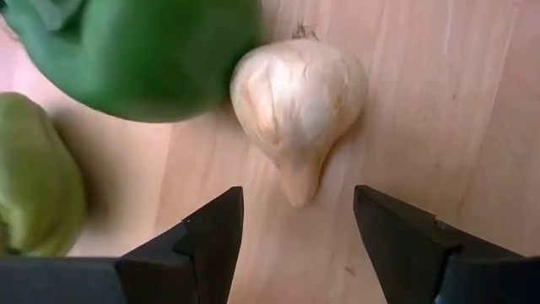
the white garlic located at (x=299, y=93) vertical offset from gripper line, tool frame = 4 cm up.
